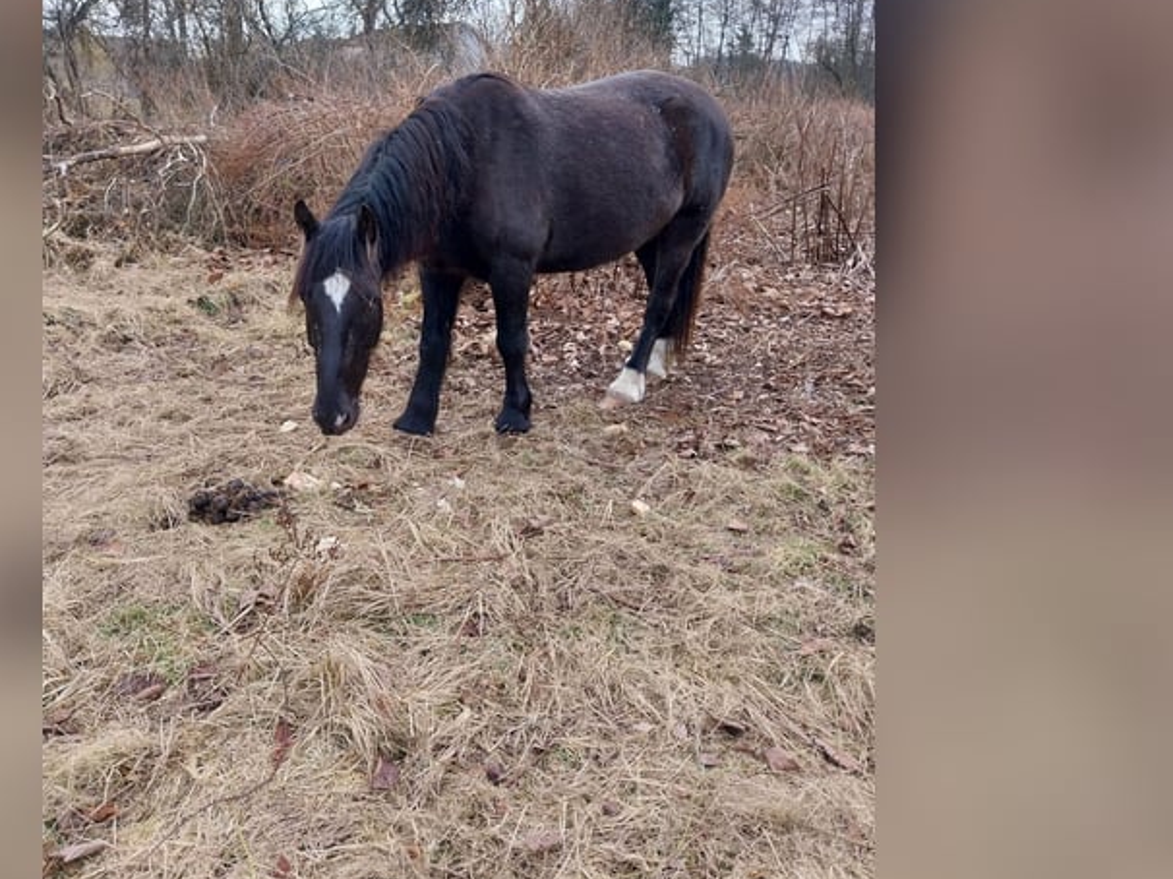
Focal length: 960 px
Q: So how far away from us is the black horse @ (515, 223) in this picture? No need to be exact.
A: 376 centimeters
